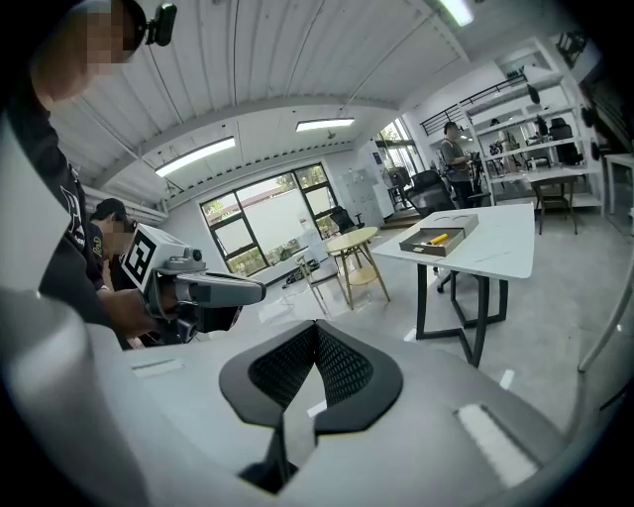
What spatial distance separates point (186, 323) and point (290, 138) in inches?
142.40

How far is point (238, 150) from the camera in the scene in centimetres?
237.1

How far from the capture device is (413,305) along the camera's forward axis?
1.184 m

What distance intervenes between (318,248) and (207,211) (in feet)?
9.534

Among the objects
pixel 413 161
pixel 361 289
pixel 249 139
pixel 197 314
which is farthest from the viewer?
pixel 413 161

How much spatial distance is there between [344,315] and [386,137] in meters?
6.303

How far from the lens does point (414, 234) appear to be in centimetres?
67.5

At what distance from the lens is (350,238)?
4.935 feet

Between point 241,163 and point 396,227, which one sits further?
point 396,227

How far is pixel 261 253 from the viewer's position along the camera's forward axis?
11.934ft

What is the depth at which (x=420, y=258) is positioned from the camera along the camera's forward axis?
1.687ft

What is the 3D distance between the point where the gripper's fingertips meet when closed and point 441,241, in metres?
0.700

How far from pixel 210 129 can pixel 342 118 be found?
2.134m

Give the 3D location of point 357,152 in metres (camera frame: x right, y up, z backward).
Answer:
(1.260, 3.103, -4.233)

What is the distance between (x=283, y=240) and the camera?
383.2 centimetres

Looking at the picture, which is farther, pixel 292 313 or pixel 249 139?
pixel 249 139

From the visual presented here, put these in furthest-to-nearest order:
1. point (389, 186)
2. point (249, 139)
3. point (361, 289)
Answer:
point (389, 186) → point (249, 139) → point (361, 289)

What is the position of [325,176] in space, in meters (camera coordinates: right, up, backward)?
(0.228, 2.141, -4.191)

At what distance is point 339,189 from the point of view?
153.36 inches

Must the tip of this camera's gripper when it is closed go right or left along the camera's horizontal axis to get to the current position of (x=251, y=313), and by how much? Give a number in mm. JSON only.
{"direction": "left", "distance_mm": 1180}

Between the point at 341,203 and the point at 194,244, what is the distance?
12.928 feet

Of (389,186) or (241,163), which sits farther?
(389,186)

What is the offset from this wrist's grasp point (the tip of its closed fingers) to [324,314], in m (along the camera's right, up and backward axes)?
(0.085, -0.710, -1.551)

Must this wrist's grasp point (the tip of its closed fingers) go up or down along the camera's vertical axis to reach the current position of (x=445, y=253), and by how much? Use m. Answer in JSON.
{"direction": "up", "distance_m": 0.035}

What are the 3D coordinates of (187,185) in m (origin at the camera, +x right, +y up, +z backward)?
(-2.841, 1.383, -2.525)

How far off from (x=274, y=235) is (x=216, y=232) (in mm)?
1463

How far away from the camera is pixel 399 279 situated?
1.648m
